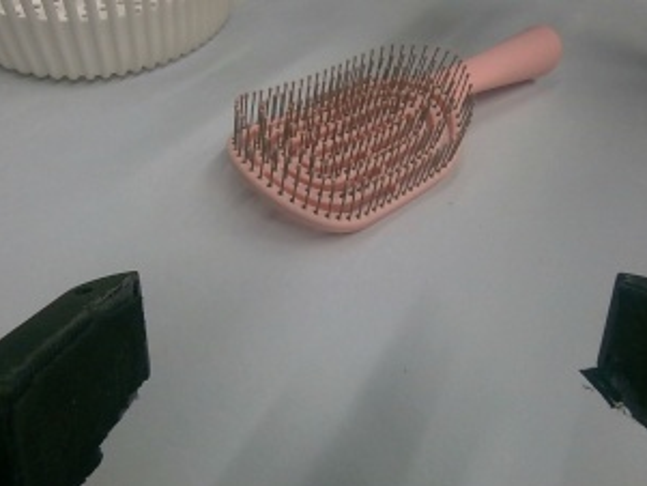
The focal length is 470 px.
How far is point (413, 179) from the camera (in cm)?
21.0
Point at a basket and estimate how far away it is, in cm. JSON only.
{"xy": [48, 37], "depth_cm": 19.8}
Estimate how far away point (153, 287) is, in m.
0.17
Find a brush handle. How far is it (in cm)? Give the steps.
Pixel: (523, 59)
Edge pixels: (505, 41), (522, 81)
Size in the image = √((522 − 505)² + (81 − 41)²) = 43 px
True size ≈ 2.4 cm
Depth = focal length × true size ÷ size in the image = 470 × 2.4 ÷ 43 = 26.2 cm
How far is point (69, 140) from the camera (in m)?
0.20
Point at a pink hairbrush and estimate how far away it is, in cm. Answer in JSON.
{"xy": [344, 143], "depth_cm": 21.3}
